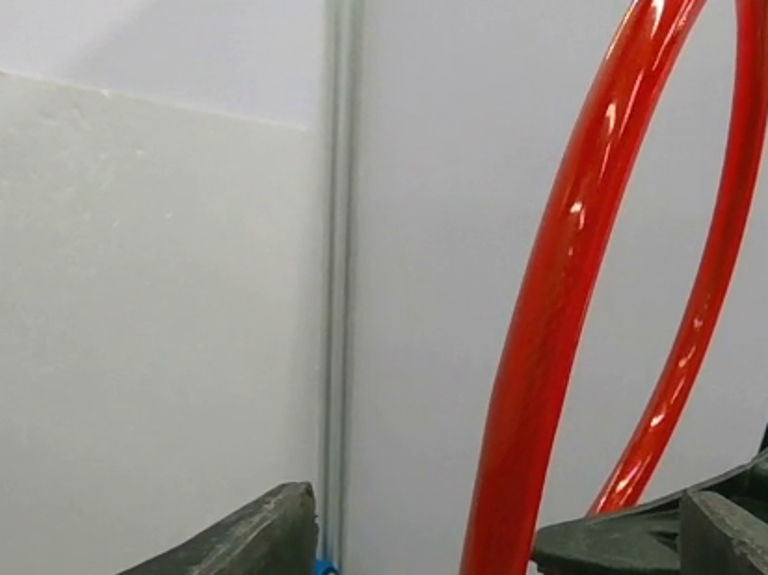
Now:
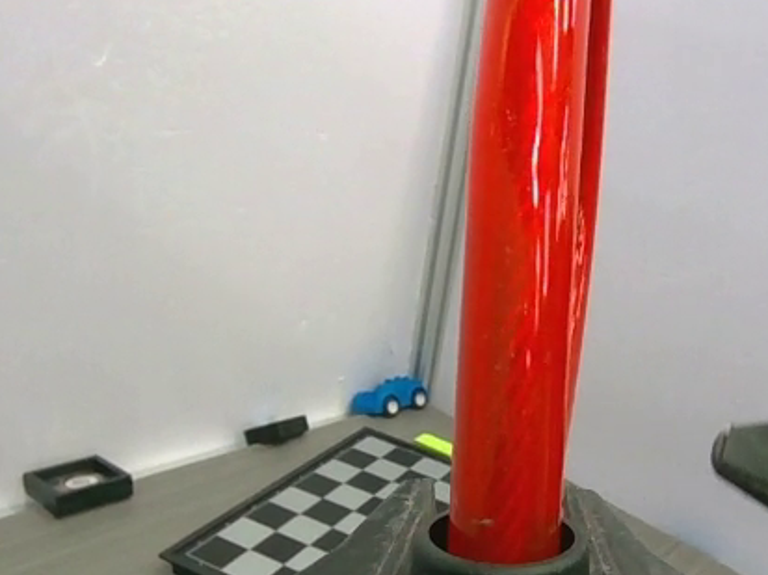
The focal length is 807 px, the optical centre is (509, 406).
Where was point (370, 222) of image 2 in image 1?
[260, 416]
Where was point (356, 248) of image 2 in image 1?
[249, 444]
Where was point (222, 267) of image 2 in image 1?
[114, 486]
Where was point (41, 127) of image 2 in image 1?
out of view
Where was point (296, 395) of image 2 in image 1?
out of view
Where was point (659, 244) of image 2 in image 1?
hidden
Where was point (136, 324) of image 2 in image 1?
[28, 559]
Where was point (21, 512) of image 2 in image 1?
out of view
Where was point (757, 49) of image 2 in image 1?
hidden
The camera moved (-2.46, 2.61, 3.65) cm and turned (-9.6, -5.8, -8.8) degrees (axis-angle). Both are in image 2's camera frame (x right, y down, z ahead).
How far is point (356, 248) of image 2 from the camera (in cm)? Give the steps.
In image 1: (249, 444)
Lens distortion: small
Corrected for the turn = (249, 444) rotated by (9.6, 5.8, 8.8) degrees = (342, 276)
Disparity in y = 276 - 248 = 28 px
Pixels from centre = 276 - 406 = -130 px
Depth = (focal length * move down - pixels from centre * move ahead) / disparity = (807 * 2.61 - (-130) * 3.65) / 28 = (2106.27 - (-474.5)) / 28 = 2580.77 / 28 = 92.2 cm
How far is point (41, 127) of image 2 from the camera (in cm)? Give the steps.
In image 1: out of view, so can't triangulate
Depth by eye ≈ 63.1 cm
